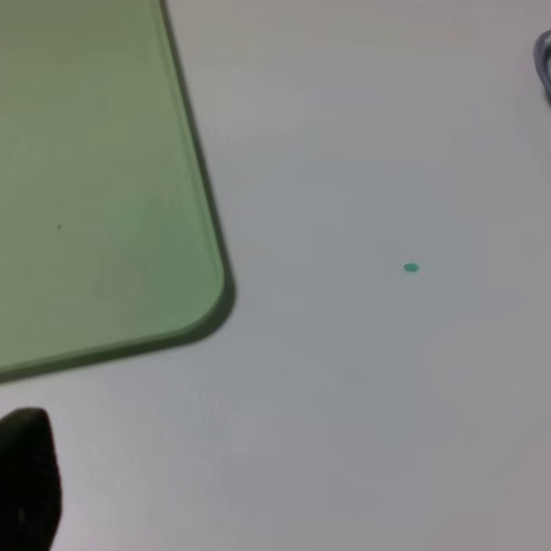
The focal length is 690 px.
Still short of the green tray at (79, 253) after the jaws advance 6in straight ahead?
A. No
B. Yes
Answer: B
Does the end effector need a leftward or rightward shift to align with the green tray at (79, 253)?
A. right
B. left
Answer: B
